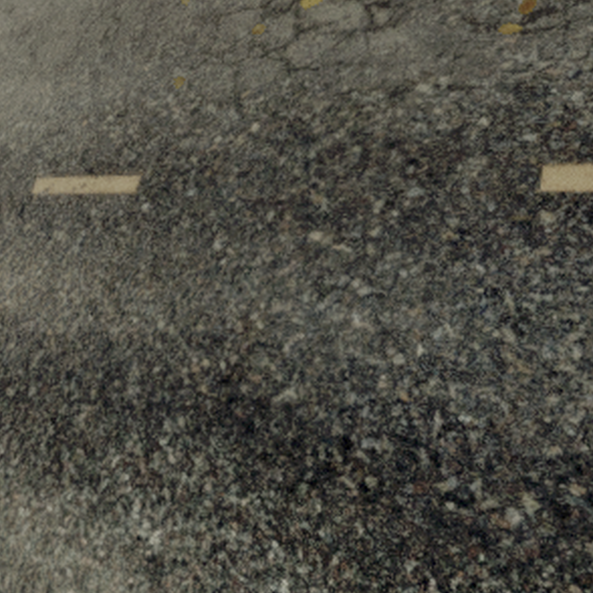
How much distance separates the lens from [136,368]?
16.6 feet

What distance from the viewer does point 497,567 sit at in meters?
3.42

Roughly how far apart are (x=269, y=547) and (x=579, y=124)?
317 centimetres

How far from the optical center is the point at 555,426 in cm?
342

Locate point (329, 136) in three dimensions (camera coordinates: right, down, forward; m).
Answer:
(0.25, -1.23, 4.75)

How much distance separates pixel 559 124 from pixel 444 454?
2087 millimetres

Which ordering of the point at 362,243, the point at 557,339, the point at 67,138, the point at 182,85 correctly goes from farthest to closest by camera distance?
1. the point at 67,138
2. the point at 182,85
3. the point at 362,243
4. the point at 557,339

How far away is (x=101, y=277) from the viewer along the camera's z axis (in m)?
5.59

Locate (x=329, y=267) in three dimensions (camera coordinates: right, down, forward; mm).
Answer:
(231, -226, 4410)

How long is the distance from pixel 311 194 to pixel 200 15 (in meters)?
2.73

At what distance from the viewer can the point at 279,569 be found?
4042mm

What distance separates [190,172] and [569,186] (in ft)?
10.0

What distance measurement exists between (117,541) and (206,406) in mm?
1094

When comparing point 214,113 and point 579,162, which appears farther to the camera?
point 214,113

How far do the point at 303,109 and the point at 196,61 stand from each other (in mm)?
1537

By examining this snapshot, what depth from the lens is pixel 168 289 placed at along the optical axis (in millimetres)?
5132

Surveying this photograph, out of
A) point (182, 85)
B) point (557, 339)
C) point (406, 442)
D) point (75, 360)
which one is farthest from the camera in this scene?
point (182, 85)

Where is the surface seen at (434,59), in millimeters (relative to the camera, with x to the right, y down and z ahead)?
(1006, -1734, 4472)

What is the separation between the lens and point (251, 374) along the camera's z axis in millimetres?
4500

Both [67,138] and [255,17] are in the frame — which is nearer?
[255,17]

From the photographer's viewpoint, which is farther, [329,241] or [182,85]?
[182,85]

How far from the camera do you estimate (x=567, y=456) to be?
11.0 ft

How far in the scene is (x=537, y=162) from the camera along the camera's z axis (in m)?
3.84
